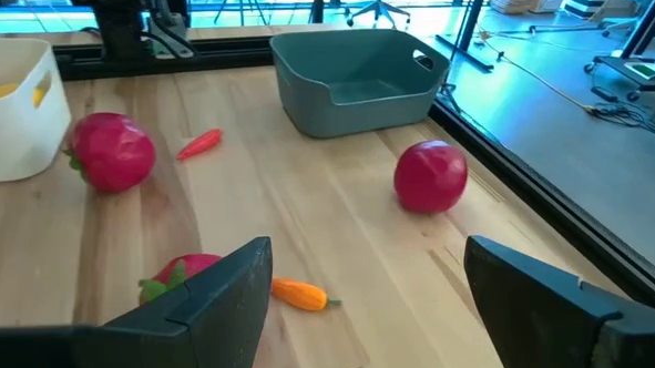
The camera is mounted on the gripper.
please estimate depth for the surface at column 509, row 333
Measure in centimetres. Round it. 8
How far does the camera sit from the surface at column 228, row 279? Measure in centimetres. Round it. 7
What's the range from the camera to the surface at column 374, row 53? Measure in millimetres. 524
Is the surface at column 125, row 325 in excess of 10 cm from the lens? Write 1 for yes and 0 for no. 0
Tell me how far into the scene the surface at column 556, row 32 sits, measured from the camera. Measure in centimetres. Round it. 398
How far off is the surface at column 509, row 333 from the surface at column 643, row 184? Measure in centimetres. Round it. 253
